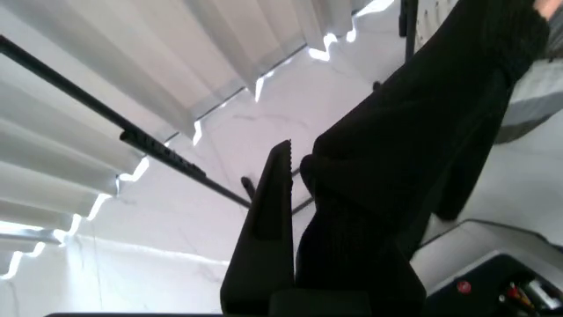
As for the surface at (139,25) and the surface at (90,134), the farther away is the surface at (90,134).
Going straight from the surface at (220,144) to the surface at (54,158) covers 0.7 meters.
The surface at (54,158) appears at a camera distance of 1.2 meters.
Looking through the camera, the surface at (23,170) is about 1.2 meters away.
